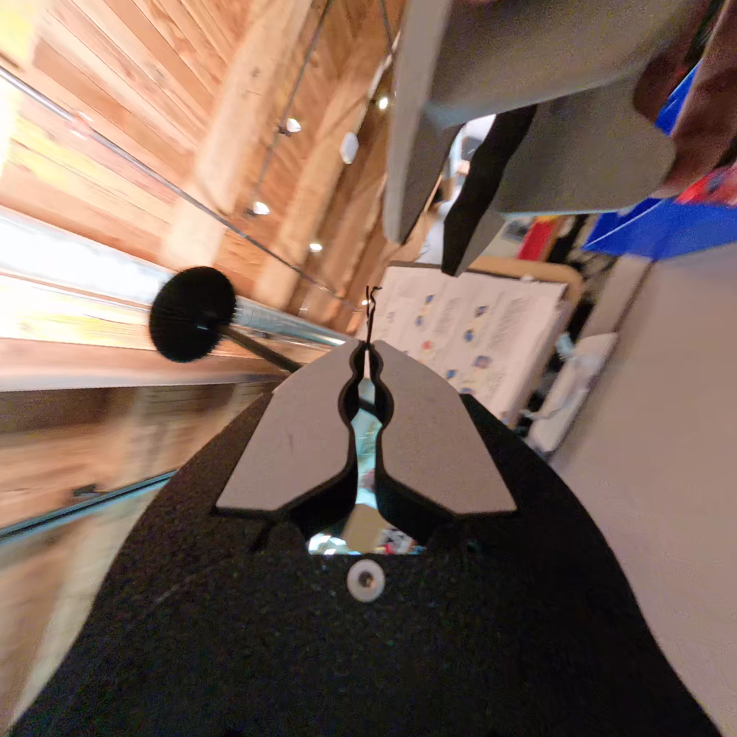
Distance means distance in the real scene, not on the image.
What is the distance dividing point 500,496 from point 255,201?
150.98 inches

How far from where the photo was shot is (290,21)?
231.8 cm

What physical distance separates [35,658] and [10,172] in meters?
4.19

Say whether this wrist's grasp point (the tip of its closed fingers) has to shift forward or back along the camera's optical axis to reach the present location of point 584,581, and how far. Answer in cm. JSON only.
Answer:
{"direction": "back", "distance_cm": 9.1}

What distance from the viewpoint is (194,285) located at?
3.775 ft

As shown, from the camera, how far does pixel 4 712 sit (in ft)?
9.92

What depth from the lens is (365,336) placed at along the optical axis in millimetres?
774

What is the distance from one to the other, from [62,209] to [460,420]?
112.29 inches

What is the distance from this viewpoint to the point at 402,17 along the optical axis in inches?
133.57

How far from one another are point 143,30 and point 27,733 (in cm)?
311.4

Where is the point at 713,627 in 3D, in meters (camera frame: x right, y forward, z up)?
(0.207, 0.186, -0.155)

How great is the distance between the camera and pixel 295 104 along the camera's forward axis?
3.15m

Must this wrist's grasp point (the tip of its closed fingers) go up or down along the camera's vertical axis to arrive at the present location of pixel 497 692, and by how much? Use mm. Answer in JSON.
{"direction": "down", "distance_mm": 51}

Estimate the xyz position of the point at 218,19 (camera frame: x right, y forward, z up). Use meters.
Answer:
(-1.076, 2.225, 2.510)

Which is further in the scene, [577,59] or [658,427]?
[658,427]

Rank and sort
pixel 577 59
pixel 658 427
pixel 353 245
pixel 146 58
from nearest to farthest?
1. pixel 577 59
2. pixel 658 427
3. pixel 146 58
4. pixel 353 245

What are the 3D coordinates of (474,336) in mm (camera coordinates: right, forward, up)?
(196, 574, 60)

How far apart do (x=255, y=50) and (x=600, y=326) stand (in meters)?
3.22

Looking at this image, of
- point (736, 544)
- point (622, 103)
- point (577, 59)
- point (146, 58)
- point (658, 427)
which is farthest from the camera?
point (146, 58)

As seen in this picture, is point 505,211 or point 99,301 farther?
point 99,301

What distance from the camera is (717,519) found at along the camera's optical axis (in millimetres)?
213

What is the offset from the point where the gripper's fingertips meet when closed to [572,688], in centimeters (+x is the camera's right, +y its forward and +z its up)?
(2.6, -10.4, -5.1)

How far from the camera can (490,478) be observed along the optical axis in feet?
0.23

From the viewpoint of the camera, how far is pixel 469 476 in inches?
2.74

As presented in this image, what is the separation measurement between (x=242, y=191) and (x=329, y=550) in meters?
4.42

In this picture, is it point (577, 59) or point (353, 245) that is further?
point (353, 245)

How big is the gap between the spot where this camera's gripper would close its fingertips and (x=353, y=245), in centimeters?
505.9
